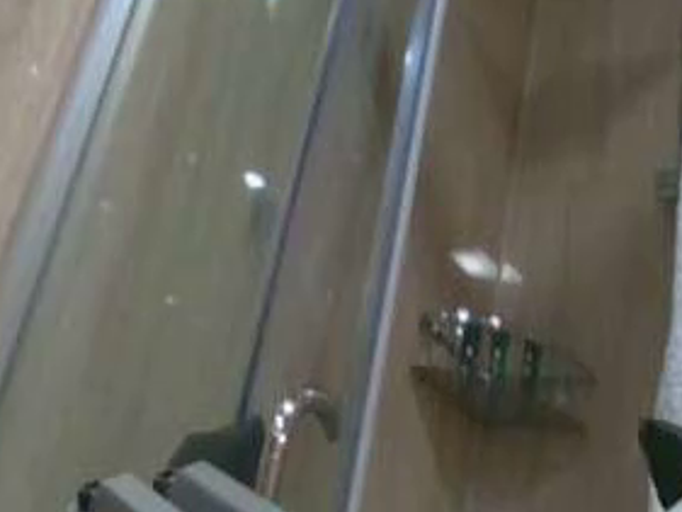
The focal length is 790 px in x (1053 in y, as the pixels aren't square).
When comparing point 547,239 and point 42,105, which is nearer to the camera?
point 42,105

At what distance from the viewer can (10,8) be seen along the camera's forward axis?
0.842 meters

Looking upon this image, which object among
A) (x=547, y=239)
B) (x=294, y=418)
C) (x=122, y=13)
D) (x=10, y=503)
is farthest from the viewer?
(x=547, y=239)

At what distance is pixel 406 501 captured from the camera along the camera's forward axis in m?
1.282

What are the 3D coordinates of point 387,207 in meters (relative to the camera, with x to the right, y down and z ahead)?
(0.035, -0.027, 0.577)

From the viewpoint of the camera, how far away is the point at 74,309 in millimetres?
820

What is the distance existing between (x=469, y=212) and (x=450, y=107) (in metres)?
0.147

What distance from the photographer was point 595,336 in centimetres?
134.0

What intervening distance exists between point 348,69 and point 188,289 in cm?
35.8

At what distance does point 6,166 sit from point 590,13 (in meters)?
1.158

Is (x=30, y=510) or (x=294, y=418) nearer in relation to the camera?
(x=294, y=418)

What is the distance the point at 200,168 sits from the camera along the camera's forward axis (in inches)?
37.05

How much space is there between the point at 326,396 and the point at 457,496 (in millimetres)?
880

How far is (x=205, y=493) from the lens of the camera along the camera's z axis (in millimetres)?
148

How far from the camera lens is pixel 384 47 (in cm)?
62.7

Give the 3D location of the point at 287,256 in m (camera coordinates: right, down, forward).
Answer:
(-0.036, -0.001, 0.568)

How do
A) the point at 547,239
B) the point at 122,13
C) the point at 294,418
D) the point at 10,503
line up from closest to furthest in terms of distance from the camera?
the point at 294,418
the point at 10,503
the point at 122,13
the point at 547,239

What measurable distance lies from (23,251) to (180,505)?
74.0 centimetres

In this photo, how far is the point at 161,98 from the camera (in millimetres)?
908

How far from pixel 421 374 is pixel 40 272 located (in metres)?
0.671

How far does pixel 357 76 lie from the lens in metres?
0.618

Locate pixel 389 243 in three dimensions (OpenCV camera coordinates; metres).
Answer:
(0.036, -0.007, 0.560)
